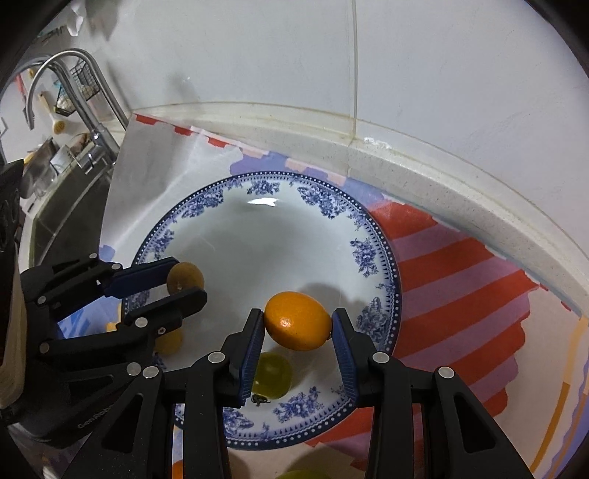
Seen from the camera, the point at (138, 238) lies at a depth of 8in.
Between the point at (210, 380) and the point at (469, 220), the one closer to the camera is the point at (210, 380).
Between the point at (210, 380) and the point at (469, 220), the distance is 8in.
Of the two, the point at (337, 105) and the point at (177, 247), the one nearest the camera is the point at (337, 105).
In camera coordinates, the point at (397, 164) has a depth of 6in.
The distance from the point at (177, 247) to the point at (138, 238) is 3in.
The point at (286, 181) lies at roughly 8in from the camera.
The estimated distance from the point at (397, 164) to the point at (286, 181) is 4in.
